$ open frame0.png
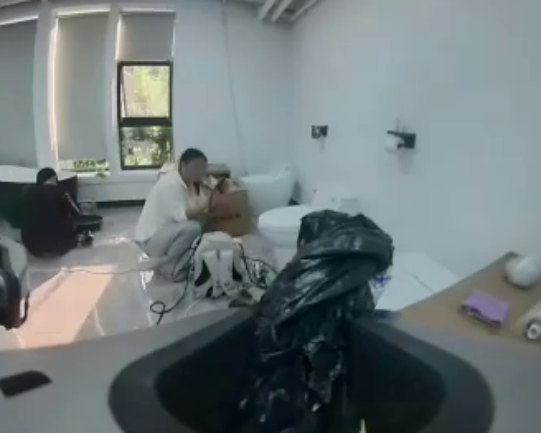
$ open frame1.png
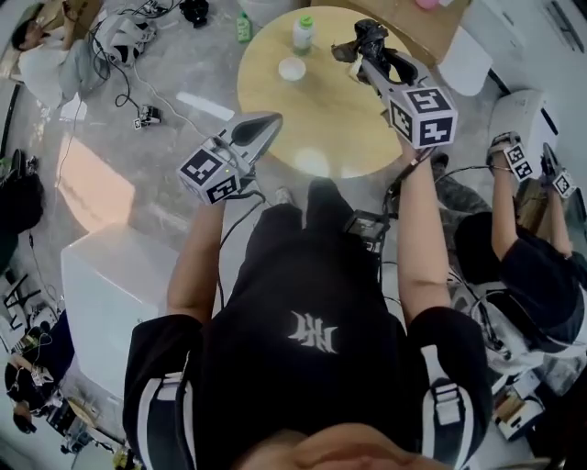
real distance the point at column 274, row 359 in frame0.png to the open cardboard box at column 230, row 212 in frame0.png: 2.26 metres
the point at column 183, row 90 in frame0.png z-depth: 2.78 metres
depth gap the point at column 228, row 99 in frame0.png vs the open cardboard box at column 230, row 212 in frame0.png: 0.62 metres
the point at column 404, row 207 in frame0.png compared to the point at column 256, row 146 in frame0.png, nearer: The point at column 404, row 207 in frame0.png
